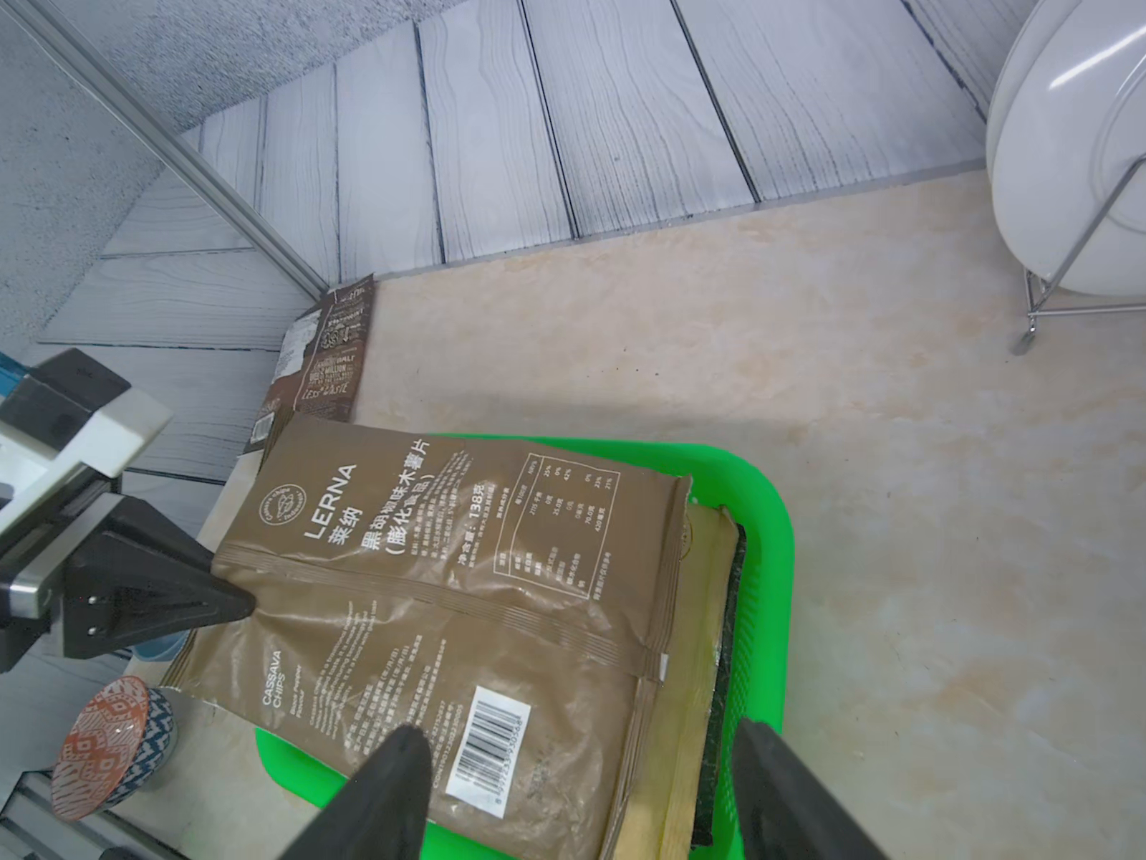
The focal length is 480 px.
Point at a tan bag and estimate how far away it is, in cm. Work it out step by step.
Pixel: (460, 575)
Endpoints: (219, 552), (659, 684)
Size in pixels = sqrt((659 - 219)^2 + (684 - 552)^2) = 459 px
Physical size: about 25.6 cm
Distance from the camera = focal length * physical size / size in pixels = 480 * 25.6 / 459 = 26.8 cm
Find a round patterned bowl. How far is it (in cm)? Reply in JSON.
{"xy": [121, 739], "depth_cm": 45.3}
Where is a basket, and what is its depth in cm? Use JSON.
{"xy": [728, 481], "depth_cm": 32.1}
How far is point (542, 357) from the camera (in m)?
0.546
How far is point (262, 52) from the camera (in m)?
0.553
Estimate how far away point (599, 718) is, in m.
0.227
